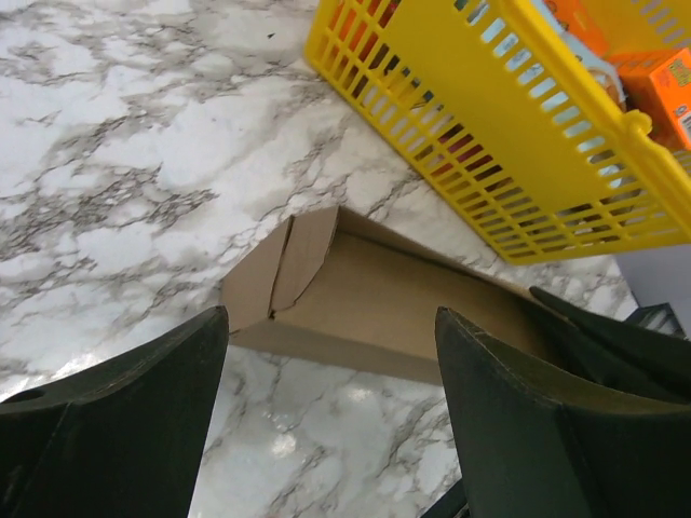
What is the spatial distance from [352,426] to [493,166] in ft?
1.008

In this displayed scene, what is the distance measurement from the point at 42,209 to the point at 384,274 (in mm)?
289

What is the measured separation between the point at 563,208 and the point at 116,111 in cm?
44.3

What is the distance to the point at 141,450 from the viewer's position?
0.288 feet

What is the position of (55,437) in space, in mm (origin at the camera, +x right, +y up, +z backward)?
(-44, -26, -63)

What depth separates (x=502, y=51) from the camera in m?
0.347

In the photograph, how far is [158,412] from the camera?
0.311 ft

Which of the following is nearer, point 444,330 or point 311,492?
point 444,330

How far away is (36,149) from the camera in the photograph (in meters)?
0.348

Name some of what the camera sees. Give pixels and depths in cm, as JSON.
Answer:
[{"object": "box", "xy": [378, 308], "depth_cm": 24.2}]

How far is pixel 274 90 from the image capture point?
468 mm

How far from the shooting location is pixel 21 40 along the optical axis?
363 mm

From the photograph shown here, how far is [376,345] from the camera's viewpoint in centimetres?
24.0

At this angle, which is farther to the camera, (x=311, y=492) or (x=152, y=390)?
(x=311, y=492)

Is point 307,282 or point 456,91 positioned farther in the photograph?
point 456,91

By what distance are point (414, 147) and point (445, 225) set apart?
10.6cm

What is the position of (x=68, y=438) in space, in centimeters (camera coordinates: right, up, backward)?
(-4.4, -2.7, -6.5)

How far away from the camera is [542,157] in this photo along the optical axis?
1.303ft
